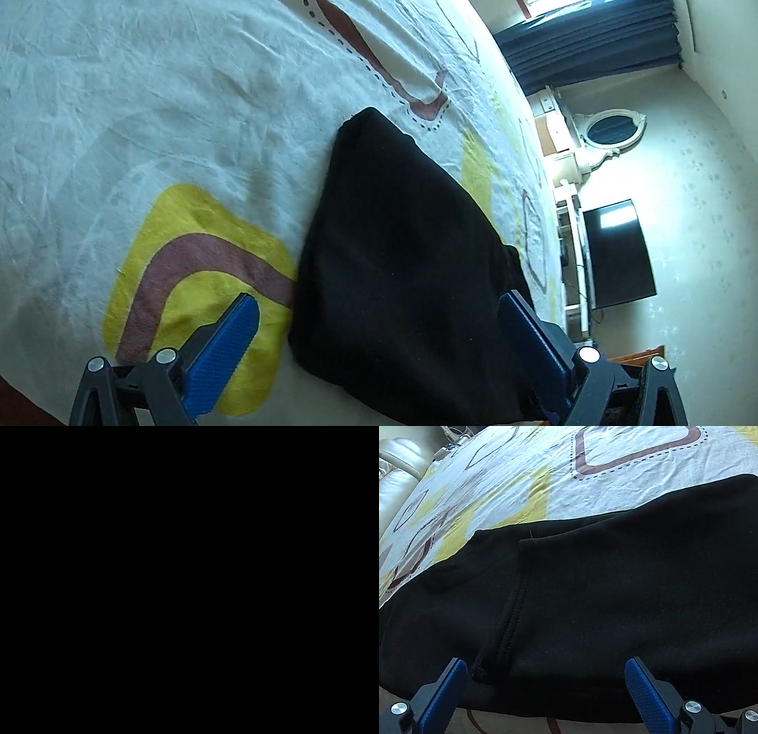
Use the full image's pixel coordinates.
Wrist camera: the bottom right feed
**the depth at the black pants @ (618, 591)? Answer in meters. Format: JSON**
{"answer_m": 0.153}

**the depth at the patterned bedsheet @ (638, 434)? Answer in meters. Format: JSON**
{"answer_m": 0.312}

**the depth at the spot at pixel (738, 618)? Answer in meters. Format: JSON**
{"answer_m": 0.100}

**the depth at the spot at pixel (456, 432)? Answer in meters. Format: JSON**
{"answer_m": 2.017}

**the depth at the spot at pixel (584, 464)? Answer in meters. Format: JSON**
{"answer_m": 0.320}

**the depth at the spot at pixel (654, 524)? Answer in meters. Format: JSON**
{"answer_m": 0.159}

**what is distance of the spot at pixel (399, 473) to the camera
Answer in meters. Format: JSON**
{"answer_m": 1.195}

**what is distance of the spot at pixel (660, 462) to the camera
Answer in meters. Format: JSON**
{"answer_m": 0.247}

